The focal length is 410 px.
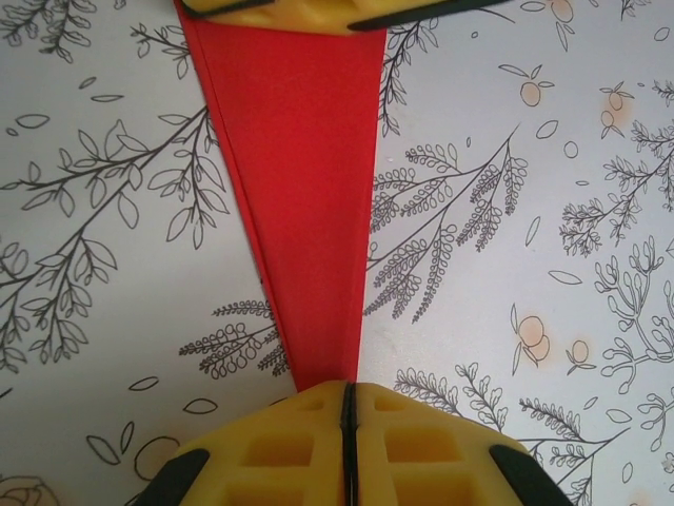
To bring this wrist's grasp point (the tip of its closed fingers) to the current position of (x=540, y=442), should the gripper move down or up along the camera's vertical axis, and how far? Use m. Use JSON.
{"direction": "down", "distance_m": 0.019}

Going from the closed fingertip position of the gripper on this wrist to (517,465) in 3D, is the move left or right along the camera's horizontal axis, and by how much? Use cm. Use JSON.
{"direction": "right", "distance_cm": 2.3}

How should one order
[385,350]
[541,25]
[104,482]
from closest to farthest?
1. [104,482]
2. [385,350]
3. [541,25]

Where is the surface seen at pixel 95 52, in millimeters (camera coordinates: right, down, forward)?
(-51, -42, 84)

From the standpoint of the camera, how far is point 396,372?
0.334 ft

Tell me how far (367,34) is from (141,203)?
0.07m

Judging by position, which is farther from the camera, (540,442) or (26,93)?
(540,442)

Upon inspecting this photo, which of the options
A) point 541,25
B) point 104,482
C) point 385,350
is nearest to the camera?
point 104,482

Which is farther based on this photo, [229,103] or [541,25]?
[541,25]

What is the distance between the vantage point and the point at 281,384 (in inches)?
3.59

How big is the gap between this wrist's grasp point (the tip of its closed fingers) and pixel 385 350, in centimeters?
1.6

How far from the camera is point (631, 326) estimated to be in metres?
0.14

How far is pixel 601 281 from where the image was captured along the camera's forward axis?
132 millimetres

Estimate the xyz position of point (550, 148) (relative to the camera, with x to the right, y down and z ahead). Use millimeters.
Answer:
(66, -33, 129)

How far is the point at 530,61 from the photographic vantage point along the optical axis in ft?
0.43

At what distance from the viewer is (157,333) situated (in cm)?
8.3

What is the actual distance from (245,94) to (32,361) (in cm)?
6.9

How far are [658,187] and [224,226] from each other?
15.3cm

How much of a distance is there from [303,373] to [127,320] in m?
0.04

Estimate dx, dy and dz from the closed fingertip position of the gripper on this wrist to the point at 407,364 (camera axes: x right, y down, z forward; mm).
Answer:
(15, -7, 9)

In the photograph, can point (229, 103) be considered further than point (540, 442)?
No

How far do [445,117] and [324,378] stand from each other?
0.256 ft

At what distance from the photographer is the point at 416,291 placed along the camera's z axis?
0.11 meters

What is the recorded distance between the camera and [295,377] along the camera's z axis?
0.302ft

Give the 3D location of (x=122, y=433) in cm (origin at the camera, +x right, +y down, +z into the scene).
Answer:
(-4.2, 3.5, 7.9)

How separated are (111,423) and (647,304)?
161mm

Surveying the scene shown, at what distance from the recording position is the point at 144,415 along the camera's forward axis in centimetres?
8.1
